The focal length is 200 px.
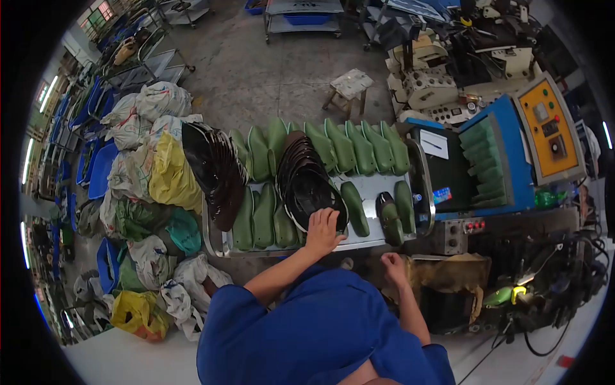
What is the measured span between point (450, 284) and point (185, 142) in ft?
4.47

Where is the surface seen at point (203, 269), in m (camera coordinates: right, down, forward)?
(-0.854, 0.540, 1.162)

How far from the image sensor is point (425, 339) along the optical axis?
0.39m

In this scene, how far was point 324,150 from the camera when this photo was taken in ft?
2.46

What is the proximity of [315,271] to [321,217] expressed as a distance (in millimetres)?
181

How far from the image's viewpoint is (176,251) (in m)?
1.26

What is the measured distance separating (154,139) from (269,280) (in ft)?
5.43

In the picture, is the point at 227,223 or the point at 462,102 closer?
the point at 227,223

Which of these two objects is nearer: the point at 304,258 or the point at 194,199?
the point at 304,258

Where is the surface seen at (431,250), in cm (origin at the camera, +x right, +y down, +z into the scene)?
(68.6, 34.9, 105.3)

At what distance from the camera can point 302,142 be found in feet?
2.15

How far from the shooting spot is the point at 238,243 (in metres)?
0.68

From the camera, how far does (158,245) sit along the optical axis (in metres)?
1.24

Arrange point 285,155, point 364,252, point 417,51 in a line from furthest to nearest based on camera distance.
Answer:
point 364,252
point 417,51
point 285,155

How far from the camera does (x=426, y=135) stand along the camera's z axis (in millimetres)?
1049

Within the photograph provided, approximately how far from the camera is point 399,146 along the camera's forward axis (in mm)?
796

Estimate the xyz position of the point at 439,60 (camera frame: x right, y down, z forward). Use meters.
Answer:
(0.925, -1.050, 1.071)

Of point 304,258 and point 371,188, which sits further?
point 371,188

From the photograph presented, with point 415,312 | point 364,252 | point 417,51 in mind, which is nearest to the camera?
point 415,312

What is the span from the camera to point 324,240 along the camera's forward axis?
59.4 centimetres

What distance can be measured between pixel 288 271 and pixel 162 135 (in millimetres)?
1199

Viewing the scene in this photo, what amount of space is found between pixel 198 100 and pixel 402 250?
2505mm

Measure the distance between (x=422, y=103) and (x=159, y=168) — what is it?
1.87m
